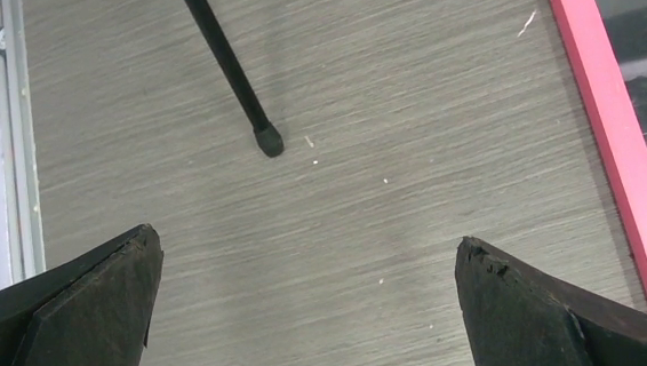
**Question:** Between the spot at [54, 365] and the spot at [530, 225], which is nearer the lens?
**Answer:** The spot at [54, 365]

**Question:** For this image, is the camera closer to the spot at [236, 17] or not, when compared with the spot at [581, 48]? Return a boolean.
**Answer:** False

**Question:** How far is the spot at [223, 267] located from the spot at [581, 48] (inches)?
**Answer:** 12.0 in

